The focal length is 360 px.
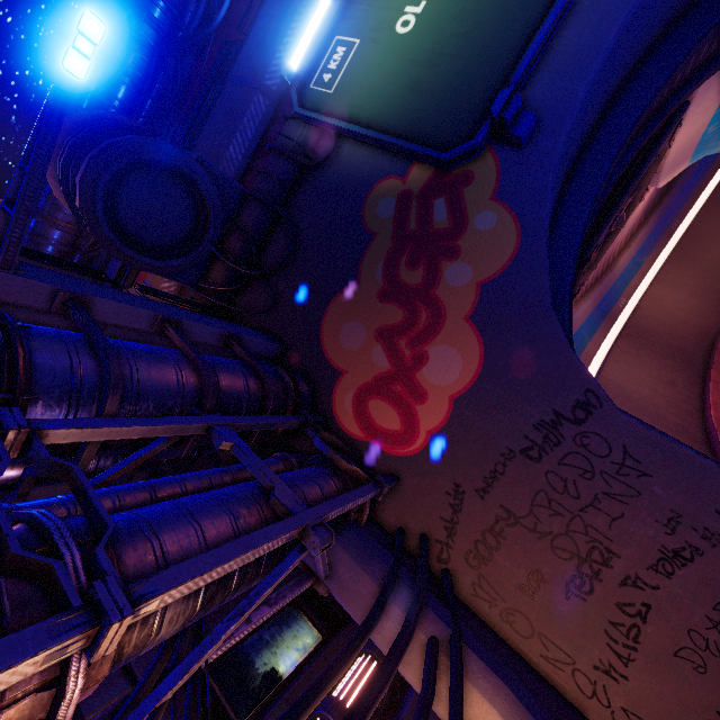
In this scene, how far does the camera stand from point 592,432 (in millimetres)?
6332

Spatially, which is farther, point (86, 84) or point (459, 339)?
point (86, 84)

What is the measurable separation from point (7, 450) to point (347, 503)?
4.06 metres

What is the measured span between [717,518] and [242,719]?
881cm

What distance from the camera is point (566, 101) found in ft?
23.7

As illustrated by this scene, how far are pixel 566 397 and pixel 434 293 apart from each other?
3.32 metres

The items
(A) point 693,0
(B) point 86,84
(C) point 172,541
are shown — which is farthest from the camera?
(B) point 86,84

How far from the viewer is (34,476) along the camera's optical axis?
16.6 feet

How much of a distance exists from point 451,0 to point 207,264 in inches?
343

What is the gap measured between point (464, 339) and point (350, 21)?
8678 mm

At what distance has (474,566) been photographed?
688 cm

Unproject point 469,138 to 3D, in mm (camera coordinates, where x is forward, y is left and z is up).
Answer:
(7359, -2242, 4519)

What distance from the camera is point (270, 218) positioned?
1022 centimetres

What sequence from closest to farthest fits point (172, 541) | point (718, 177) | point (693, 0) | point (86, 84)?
1. point (172, 541)
2. point (693, 0)
3. point (86, 84)
4. point (718, 177)

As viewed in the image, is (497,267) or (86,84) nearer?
(497,267)

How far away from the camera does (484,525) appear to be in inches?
271

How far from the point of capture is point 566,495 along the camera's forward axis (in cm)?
638

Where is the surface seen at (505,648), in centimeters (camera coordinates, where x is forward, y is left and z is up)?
(632, -256, -507)

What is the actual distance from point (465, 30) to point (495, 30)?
68 cm

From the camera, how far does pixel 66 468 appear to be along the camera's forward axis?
3.45 meters

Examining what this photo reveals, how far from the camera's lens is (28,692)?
2445mm

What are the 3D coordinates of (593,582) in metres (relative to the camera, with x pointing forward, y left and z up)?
(6.05, -3.93, -3.74)

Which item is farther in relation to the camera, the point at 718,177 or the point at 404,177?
the point at 718,177
